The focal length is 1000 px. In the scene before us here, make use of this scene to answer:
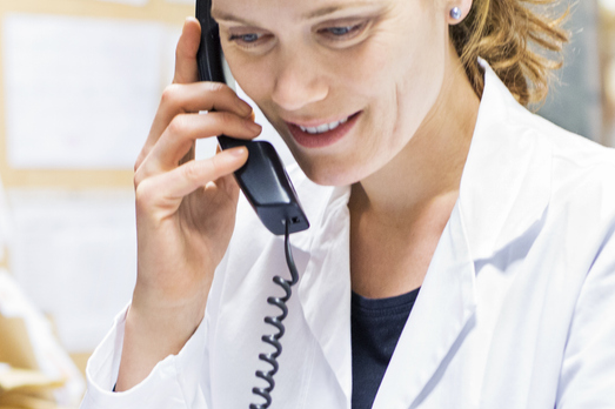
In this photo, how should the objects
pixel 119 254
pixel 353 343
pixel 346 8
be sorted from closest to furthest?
pixel 346 8, pixel 353 343, pixel 119 254

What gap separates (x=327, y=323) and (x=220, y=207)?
168mm

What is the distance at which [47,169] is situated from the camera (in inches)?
75.0

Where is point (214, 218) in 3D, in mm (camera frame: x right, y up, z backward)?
(-95, -15, -1022)

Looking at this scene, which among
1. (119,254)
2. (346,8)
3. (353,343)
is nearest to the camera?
(346,8)

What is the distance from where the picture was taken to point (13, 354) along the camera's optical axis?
1.43 metres

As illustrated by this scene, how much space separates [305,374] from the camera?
0.96 m

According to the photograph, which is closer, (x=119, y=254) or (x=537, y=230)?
(x=537, y=230)

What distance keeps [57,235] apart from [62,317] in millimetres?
156

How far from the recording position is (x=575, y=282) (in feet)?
2.60

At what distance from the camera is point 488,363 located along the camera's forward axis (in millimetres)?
822

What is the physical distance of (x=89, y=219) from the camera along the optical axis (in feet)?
6.28

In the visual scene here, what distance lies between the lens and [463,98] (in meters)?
1.05

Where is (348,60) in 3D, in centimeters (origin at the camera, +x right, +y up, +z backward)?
(3, 12, -84)

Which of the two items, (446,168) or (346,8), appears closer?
(346,8)

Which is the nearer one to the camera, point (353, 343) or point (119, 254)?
point (353, 343)

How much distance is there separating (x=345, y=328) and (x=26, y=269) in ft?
3.50

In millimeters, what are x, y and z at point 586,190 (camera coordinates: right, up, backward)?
(237, 11, -852)

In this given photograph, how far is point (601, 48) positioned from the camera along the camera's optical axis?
104 inches

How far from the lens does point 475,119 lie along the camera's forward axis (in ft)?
3.45

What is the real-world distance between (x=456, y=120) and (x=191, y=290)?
1.06 ft

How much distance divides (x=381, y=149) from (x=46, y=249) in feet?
3.71

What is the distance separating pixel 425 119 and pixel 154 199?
0.28 m
